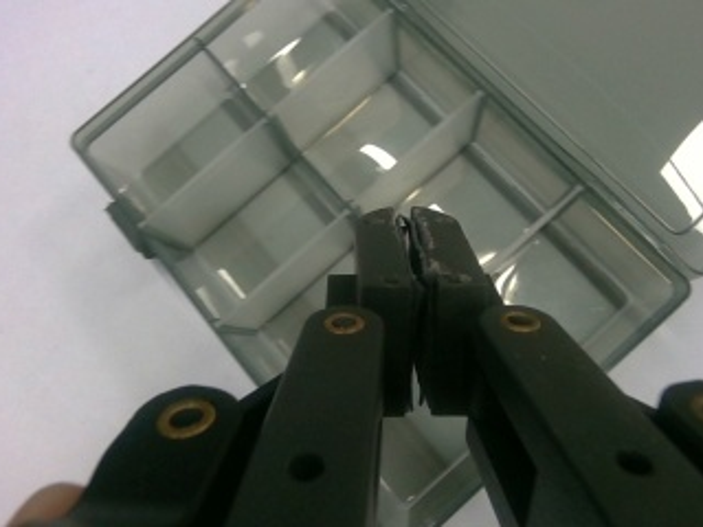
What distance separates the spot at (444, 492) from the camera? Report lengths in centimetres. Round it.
18 centimetres.
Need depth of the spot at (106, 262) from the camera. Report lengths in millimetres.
Approximately 225 millimetres.
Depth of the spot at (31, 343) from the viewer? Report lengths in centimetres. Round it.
22 centimetres or so.
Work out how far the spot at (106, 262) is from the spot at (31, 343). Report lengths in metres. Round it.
Approximately 0.05 metres.
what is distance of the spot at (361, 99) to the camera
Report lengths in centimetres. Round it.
I'd estimate 22 centimetres.
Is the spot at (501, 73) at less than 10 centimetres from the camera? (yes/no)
No
